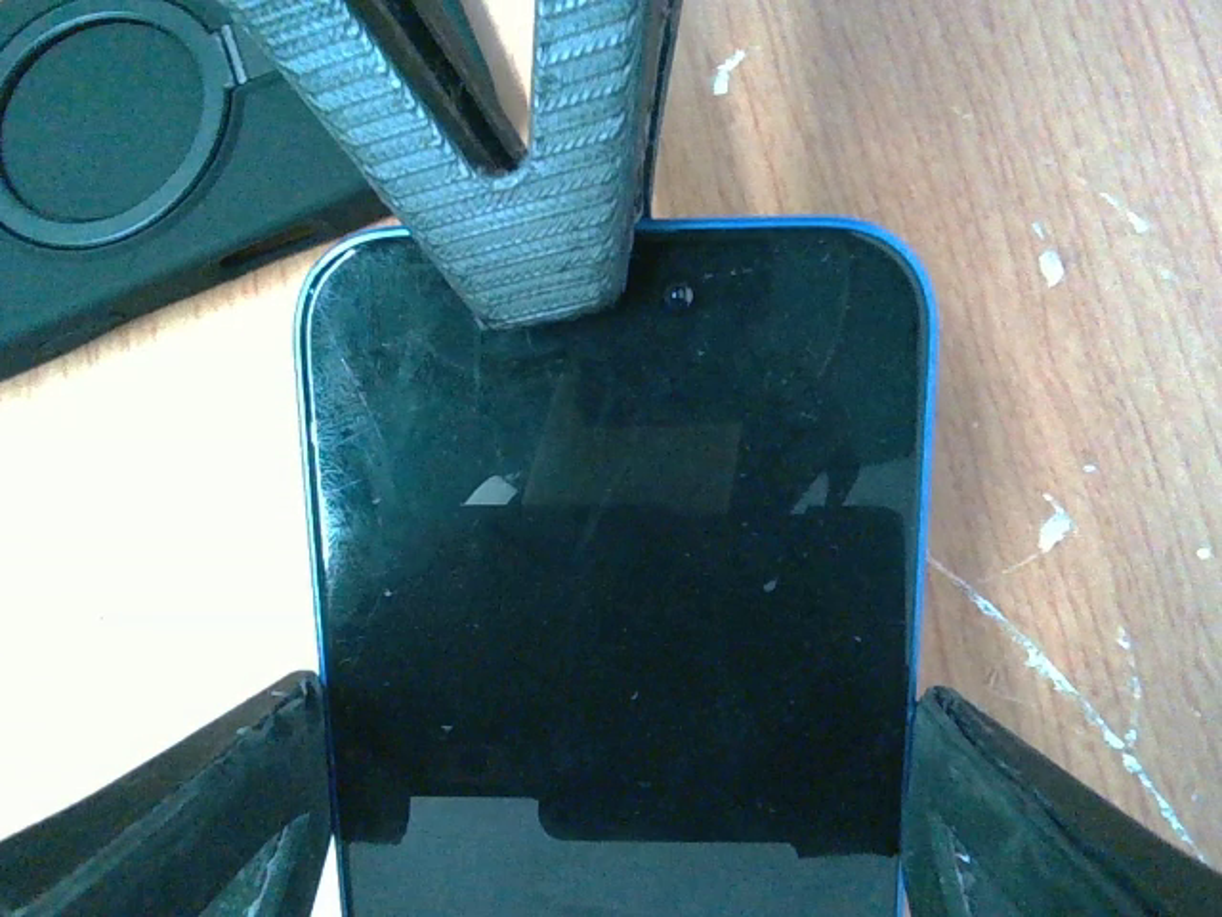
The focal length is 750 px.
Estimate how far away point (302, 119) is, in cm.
14.2
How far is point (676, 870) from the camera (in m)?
0.091
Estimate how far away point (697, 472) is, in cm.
8.5
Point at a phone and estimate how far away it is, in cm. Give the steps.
Location: (621, 535)
Opposite edges: (315, 569), (920, 566)
Size in pixels = √((920 - 315)² + (569 - 566)²) = 605 px
Real size ≈ 7.1 cm
Distance = focal length · real size / size in pixels = 750 · 7.1 / 605 = 8.8 cm
